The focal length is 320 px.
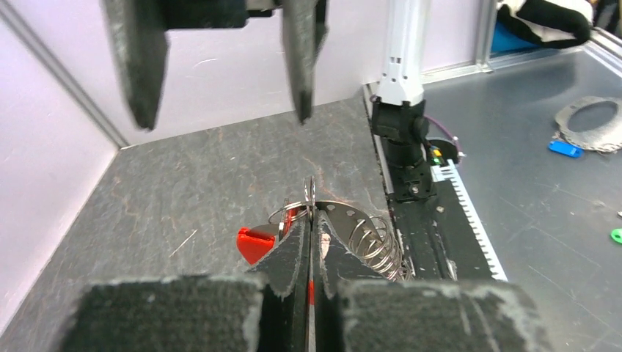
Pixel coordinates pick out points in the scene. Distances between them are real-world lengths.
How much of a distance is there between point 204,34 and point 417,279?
26.97 inches

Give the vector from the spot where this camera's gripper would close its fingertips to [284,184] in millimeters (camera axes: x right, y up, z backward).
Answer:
(-63, 4, -501)

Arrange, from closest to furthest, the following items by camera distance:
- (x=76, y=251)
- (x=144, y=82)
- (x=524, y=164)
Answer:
(x=144, y=82)
(x=524, y=164)
(x=76, y=251)

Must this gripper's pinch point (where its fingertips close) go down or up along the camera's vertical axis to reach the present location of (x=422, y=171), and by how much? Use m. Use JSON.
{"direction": "up", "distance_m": 0.028}

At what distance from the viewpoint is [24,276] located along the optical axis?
2.050 feet

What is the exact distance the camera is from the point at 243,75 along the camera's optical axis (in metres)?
0.808

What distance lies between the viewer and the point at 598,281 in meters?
0.396

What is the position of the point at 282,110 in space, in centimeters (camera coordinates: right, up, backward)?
(-9.3, 18.3, -86.8)

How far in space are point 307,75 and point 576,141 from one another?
0.633 m

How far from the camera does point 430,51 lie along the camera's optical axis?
77.0 centimetres

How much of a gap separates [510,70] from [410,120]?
43.0cm

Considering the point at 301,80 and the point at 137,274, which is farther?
the point at 137,274

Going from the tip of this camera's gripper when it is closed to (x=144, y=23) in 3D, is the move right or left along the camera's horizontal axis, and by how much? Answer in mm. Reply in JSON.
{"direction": "left", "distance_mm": 57}

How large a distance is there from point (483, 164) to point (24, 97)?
96.9cm

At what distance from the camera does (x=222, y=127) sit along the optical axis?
2.812ft

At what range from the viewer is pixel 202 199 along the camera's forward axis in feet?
2.218

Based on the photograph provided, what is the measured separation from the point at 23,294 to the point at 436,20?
1.029 meters

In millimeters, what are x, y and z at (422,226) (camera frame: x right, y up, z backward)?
(172, -79, -509)

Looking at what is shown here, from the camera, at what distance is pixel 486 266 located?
1.443 feet

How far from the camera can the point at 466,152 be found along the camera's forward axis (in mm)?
595

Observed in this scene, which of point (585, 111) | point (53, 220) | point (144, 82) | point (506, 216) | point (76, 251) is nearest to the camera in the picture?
point (144, 82)

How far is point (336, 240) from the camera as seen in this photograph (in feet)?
0.346

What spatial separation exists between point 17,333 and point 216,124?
0.606 metres

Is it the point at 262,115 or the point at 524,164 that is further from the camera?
the point at 262,115

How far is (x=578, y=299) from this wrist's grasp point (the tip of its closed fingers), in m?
0.425

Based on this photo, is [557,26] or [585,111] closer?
[585,111]

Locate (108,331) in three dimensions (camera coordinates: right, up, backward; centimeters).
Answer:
(-2.0, -1.5, -3.0)
